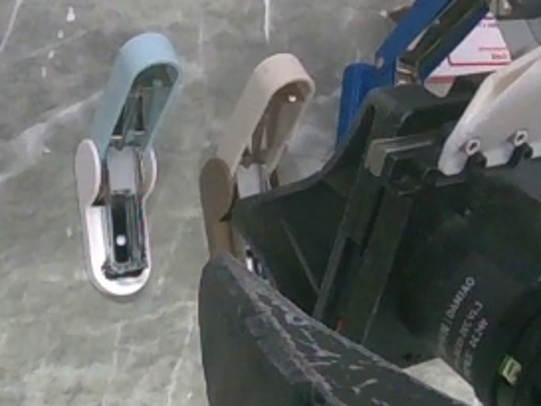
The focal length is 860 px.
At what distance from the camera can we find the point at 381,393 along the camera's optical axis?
0.295 ft

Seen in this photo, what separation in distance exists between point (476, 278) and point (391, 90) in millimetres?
60

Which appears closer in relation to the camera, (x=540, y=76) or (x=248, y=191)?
(x=540, y=76)

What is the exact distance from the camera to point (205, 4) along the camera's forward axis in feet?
1.347

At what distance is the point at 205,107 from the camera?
1.318 feet

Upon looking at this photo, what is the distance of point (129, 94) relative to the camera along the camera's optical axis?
0.319 m

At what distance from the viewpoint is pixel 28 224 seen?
0.349 metres

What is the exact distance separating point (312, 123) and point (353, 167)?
14.4cm

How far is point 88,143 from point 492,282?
0.169 metres

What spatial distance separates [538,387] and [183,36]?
22.8cm

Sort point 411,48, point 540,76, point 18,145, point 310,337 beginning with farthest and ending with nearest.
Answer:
point 411,48
point 18,145
point 540,76
point 310,337

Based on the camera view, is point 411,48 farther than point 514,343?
Yes

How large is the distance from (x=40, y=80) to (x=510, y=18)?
0.649 ft

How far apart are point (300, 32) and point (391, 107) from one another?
183 mm

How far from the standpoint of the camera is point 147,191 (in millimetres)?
361

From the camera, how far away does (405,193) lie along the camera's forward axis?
10.11 inches

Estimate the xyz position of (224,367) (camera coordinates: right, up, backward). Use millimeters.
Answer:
(-7, -23, -125)

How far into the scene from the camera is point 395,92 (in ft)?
0.886

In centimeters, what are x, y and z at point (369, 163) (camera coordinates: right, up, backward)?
(2.7, 1.2, -26.0)

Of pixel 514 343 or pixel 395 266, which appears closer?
pixel 514 343

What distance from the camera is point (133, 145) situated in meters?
0.354

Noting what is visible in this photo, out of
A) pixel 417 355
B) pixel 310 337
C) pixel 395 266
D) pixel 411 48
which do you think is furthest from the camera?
pixel 411 48

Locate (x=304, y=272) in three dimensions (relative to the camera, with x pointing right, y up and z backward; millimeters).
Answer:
(11, -26, -334)
